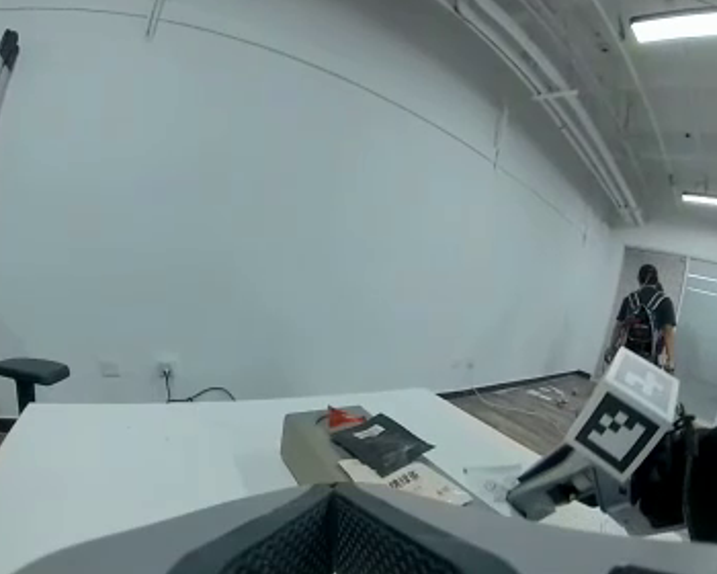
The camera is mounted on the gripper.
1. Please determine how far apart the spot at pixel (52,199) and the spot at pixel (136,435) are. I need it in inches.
56.9 inches
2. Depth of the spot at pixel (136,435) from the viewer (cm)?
32.0 centimetres
